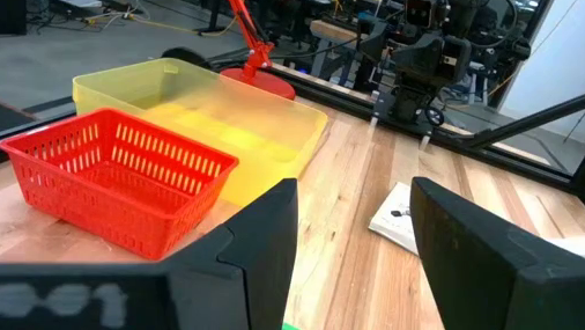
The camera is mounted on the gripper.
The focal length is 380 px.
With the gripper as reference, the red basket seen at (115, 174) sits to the left.
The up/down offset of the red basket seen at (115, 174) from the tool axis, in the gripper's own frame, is 0.111 m down.
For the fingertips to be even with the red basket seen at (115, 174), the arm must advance 0.233 m.
